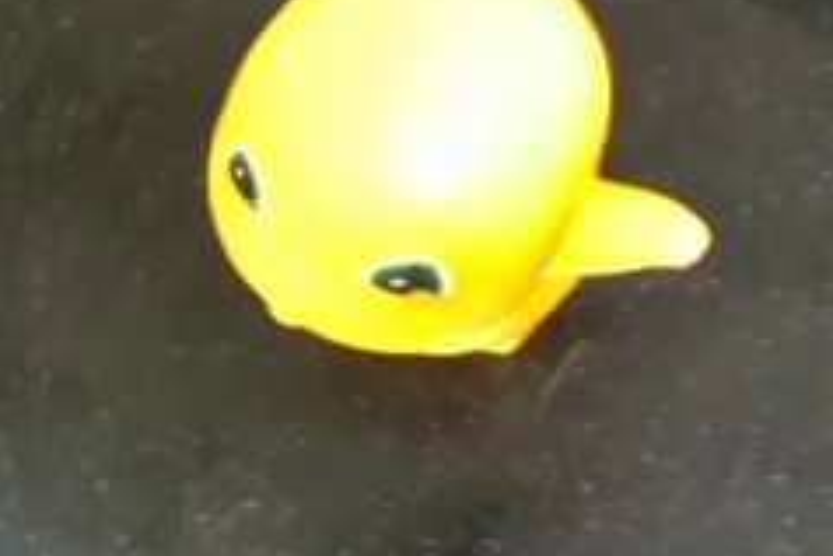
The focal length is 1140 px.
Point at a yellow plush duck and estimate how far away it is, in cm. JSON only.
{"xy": [421, 215], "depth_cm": 16.5}
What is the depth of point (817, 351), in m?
0.281
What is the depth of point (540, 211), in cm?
17.6
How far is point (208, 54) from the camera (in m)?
0.318
